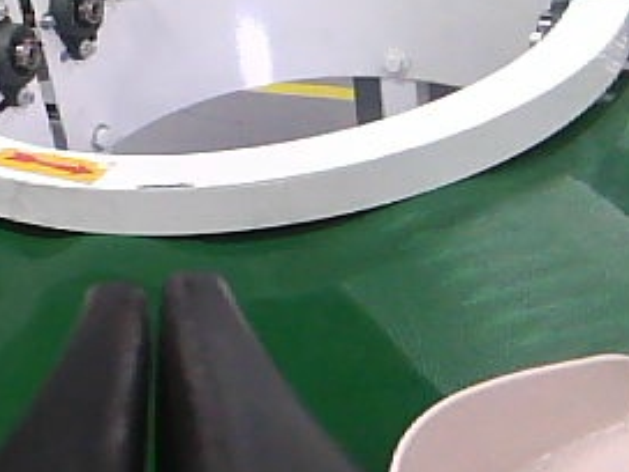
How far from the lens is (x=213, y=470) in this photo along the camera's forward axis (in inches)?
3.31

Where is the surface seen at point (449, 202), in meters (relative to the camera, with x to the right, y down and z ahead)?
(0.075, -0.019, 0.659)

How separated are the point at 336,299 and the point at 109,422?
1.684ft

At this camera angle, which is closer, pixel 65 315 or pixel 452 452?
pixel 452 452

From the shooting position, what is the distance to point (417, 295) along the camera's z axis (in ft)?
1.955

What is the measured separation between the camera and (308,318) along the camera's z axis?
591 mm

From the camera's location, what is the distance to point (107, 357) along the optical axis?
0.098 meters

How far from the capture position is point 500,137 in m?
0.676

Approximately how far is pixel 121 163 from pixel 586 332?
273 millimetres

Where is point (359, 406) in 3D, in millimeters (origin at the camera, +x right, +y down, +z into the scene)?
(19, 75, 537)

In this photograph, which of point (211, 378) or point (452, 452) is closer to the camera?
point (211, 378)

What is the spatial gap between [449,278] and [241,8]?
25.83 inches

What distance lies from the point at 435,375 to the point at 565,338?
6.3 centimetres

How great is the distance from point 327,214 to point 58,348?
0.168m

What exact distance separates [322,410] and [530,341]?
0.103m

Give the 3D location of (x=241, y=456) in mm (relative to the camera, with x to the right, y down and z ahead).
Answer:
(-5, 16, 85)

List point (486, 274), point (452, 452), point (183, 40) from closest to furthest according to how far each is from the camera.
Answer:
point (452, 452) < point (486, 274) < point (183, 40)

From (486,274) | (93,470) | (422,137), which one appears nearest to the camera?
(93,470)

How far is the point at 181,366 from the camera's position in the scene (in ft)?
0.329

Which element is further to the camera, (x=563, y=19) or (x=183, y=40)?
(x=183, y=40)

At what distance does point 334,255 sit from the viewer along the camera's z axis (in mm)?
632

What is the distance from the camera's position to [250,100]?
1.239 metres

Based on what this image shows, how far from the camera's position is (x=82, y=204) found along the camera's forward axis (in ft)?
2.167
